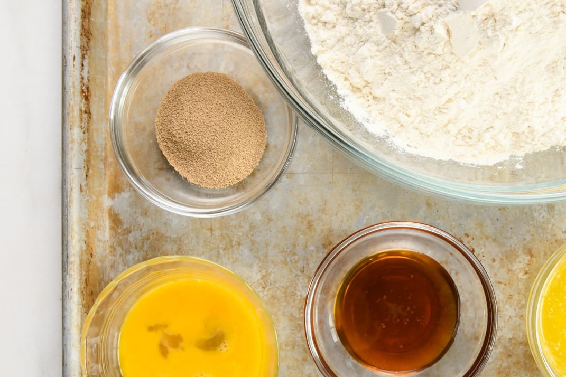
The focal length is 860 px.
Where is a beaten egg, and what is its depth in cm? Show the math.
Pixel: (193, 350)
Opposite edges: (119, 356), (269, 344)
Span in the image = sqrt((269 - 119)**2 + (356 - 344)**2) = 150 px
Physical span ~ 7.9 cm
Depth = focal length * physical span / span in the image = 860 * 7.9 / 150 = 45.3 cm
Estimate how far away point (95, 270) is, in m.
0.46
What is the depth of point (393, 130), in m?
0.42
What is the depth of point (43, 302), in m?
0.49
